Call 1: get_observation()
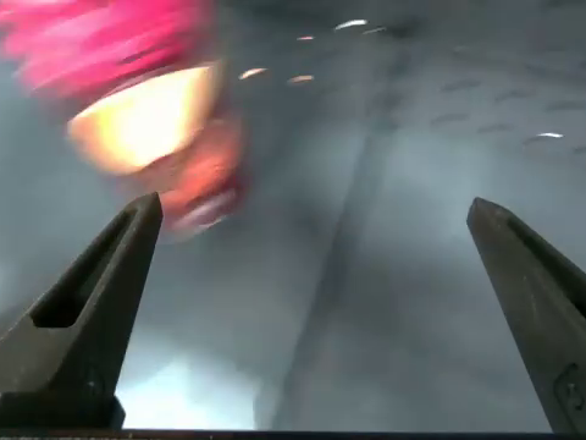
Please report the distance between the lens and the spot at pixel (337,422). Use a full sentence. The spot at pixel (337,422) is at a depth of 0.184m.
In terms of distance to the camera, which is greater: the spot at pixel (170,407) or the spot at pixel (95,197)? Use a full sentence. Of the two, the spot at pixel (170,407) and the spot at pixel (95,197), the farther is the spot at pixel (95,197).
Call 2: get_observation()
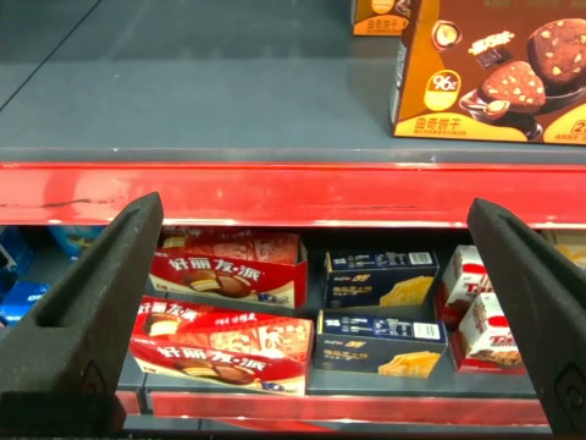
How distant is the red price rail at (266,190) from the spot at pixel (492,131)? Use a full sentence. distance from the spot at pixel (492,131) to the red price rail at (266,190) is roughly 0.143m
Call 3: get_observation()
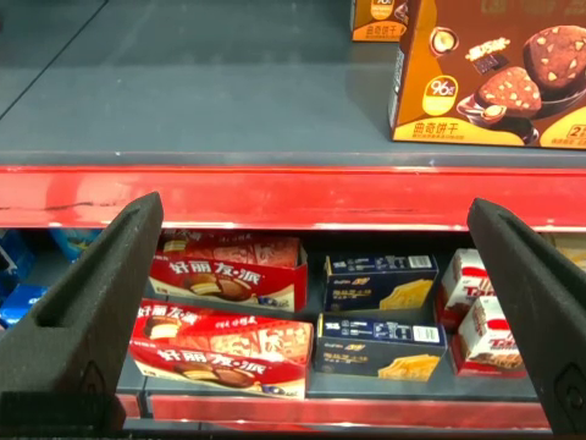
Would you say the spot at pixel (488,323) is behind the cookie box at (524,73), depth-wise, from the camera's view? yes
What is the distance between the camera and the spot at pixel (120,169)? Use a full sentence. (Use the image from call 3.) The estimated depth of the spot at pixel (120,169) from the camera is 0.256m.
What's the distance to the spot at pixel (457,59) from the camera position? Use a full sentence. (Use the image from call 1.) From where the picture was taken, the spot at pixel (457,59) is about 0.197m away.
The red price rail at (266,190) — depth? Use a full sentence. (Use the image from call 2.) The camera is separated from the red price rail at (266,190) by 0.254m.
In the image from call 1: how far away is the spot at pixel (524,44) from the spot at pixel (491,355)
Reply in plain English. Straight-line distance, the spot at pixel (491,355) to the spot at pixel (524,44): 0.148m.
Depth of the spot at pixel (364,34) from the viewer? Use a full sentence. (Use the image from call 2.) The range from the camera to the spot at pixel (364,34) is 0.368m.
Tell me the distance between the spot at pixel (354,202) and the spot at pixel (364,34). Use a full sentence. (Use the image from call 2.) The distance of the spot at pixel (354,202) from the spot at pixel (364,34) is about 0.197m.
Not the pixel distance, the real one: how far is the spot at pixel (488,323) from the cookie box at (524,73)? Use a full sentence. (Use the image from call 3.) The distance separating the spot at pixel (488,323) and the cookie box at (524,73) is roughly 0.369m.
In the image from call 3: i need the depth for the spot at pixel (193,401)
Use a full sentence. The z-distance from the camera to the spot at pixel (193,401) is 0.545m.
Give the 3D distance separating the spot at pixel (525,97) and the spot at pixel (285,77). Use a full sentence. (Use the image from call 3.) The actual distance between the spot at pixel (525,97) and the spot at pixel (285,77) is close to 0.176m.
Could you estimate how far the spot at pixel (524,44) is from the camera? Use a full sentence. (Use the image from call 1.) Measured from the camera, the spot at pixel (524,44) is 0.180m away.
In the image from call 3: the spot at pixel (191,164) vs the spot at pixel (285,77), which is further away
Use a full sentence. Comparing how far the spot at pixel (191,164) and the spot at pixel (285,77) are from the camera, the farther is the spot at pixel (285,77).
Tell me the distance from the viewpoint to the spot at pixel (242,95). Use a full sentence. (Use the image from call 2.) The distance from the camera to the spot at pixel (242,95) is 0.295m.
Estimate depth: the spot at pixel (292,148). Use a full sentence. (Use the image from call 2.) The estimated depth of the spot at pixel (292,148) from the camera is 0.248m.
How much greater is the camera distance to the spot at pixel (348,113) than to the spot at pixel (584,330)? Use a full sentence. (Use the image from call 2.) The distance from the camera to the spot at pixel (348,113) minus the distance to the spot at pixel (584,330) comes out to 0.201m.
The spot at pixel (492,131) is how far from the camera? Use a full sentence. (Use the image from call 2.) The spot at pixel (492,131) has a depth from the camera of 0.243m.
